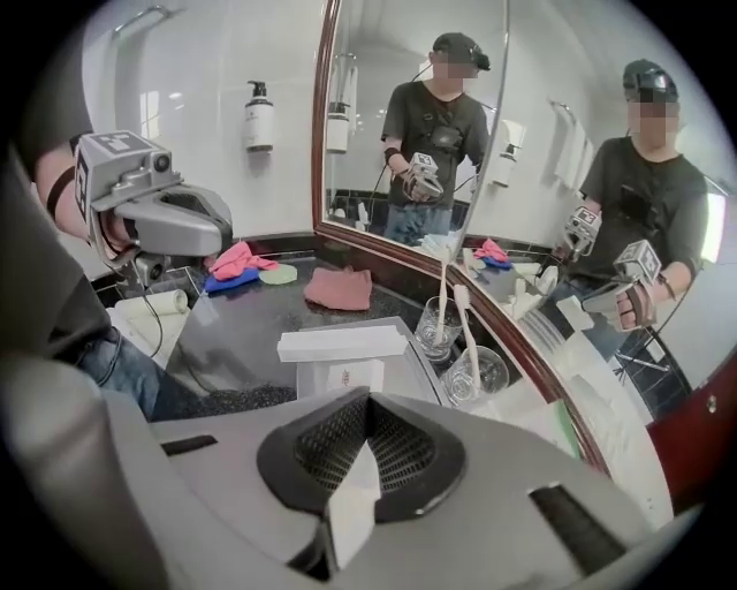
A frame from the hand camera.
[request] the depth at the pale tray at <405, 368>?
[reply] approximately 24.7 cm
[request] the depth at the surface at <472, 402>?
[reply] approximately 22.8 cm
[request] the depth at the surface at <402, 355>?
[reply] approximately 26.6 cm
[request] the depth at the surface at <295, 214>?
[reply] approximately 44.3 cm
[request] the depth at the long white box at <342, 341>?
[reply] approximately 24.7 cm
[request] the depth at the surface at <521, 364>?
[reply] approximately 19.2 cm
